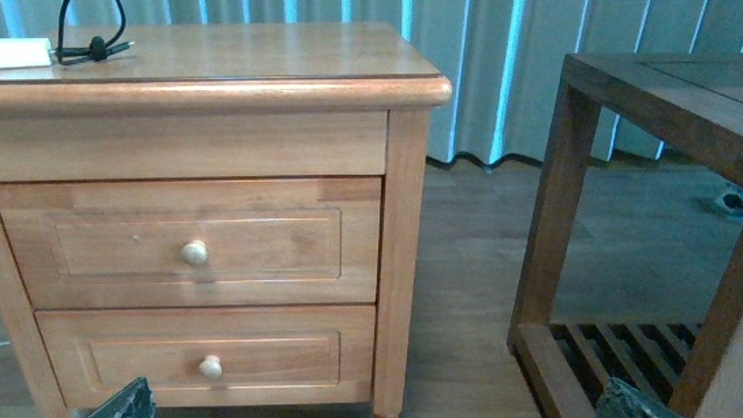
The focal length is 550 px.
I'd like the real length of the drawer at pixel (279,354), please. Measure in cm. A rough figure will do. Digits only.
37
Where along the depth axis is the drawer at pixel (279,354), counting from the camera (cm)? A rough figure will do. Digits only.
63
